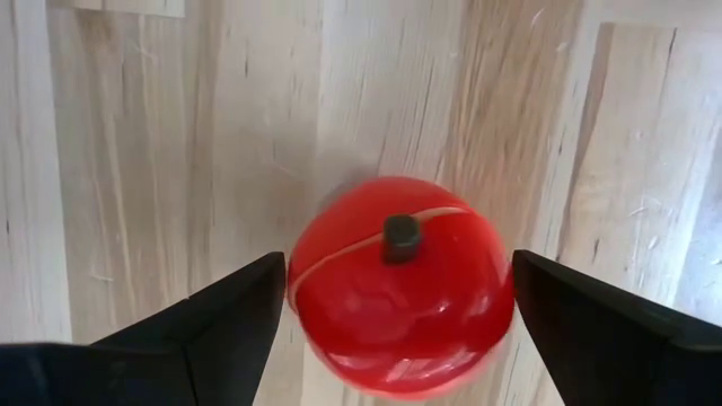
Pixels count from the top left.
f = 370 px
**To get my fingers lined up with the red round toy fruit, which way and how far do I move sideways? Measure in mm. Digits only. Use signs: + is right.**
-2

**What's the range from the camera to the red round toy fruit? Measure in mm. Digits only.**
88

